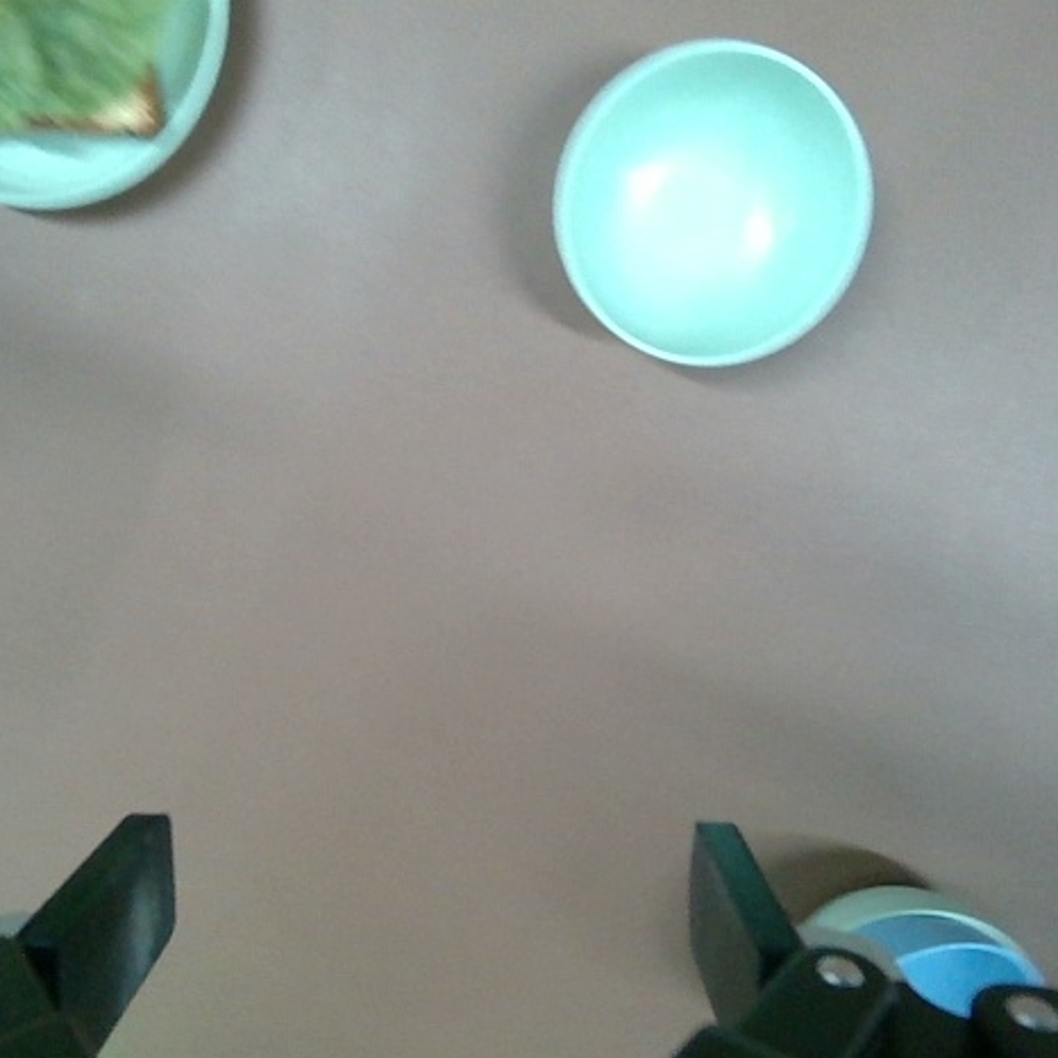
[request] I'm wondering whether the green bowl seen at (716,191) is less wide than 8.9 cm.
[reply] No
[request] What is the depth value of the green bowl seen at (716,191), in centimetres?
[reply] 42.4 cm
